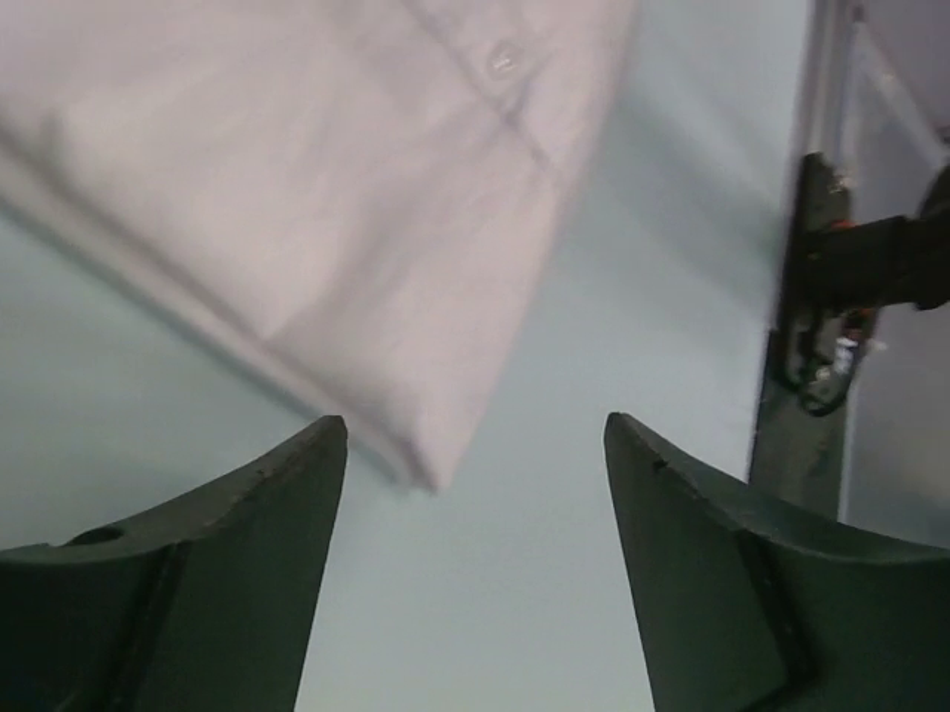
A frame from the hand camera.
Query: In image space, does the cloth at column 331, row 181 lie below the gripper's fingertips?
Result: No.
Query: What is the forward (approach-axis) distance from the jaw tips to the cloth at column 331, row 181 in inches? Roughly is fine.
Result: Roughly 4 in.
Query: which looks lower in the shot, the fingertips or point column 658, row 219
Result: In the shot, the fingertips appear lower than point column 658, row 219.
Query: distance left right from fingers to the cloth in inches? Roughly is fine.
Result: Probably 2 in left.
